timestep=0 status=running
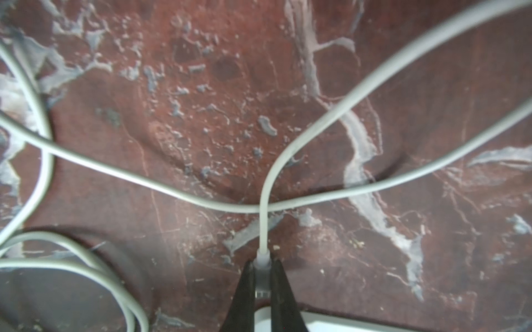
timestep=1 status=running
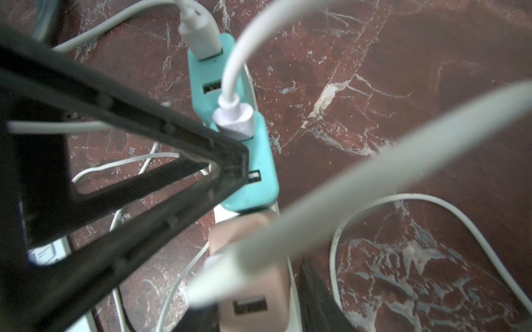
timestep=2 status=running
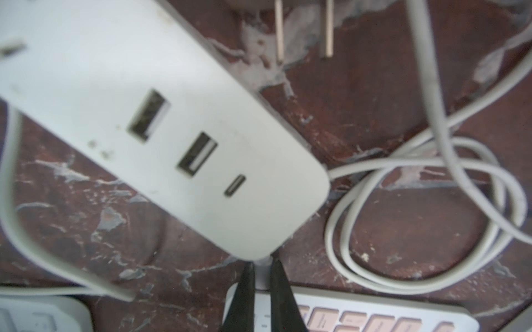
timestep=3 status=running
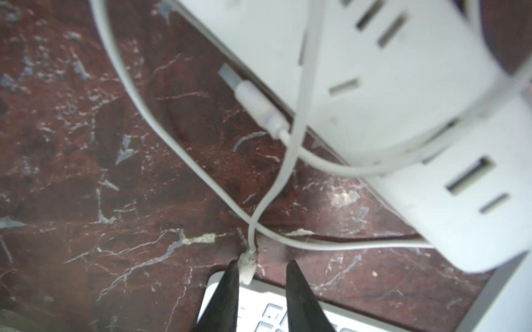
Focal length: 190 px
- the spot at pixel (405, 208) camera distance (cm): 6
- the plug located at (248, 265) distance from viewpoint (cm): 10
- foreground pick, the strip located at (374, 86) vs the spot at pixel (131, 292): strip located at (374, 86)
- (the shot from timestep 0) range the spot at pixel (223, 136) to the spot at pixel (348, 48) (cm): 6
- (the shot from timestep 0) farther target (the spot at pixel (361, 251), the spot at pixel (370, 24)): spot at pixel (361, 251)
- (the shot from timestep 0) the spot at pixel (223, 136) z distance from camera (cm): 8
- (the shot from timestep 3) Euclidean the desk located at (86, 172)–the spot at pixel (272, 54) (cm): 11
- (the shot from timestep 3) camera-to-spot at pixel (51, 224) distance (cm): 11
